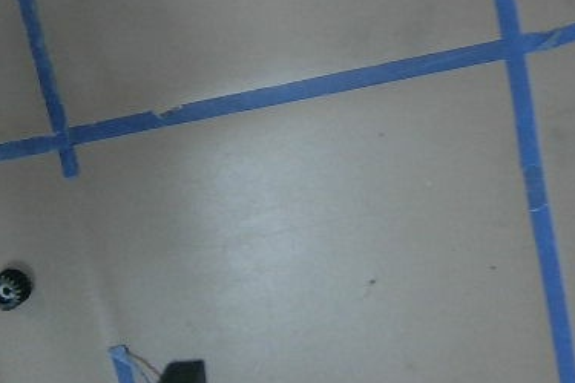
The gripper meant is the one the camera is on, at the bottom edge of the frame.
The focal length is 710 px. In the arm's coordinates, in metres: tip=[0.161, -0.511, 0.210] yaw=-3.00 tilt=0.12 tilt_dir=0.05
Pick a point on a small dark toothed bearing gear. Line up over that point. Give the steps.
Small dark toothed bearing gear: at (11, 285)
Going straight down, the gripper lands at: (437, 184)
Error right in the picture ≈ -0.242 m
Error up in the picture ≈ -0.057 m
Picture right, in the arm's axes = (cos(yaw), sin(yaw)) = (cos(-3.00), sin(-3.00)) = (-0.990, -0.141)
Picture up, in the arm's axes = (-sin(yaw), cos(yaw)) = (0.141, -0.990)
Move = error right · picture right + error up · picture up = -0.242 · (-0.990, -0.141) + (-0.057) · (0.141, -0.990) = (0.232, 0.091) m
Target = tip + move = (0.161, -0.511) + (0.232, 0.091) = (0.393, -0.420) m
Distance to move = √(0.232² + 0.091²) = 0.249 m
Lined up before moving (within 0.02 m)? 0.249 ≥ 0.02, so no
